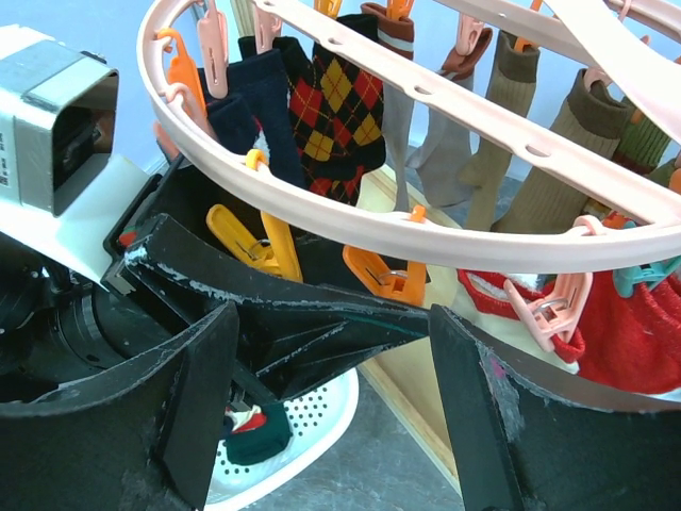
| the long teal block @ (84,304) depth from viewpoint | Not in frame. |
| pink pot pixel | Pink pot not found. |
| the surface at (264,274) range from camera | 0.165 m. |
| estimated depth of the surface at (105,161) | 0.164 m. |
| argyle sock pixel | (335,117) |
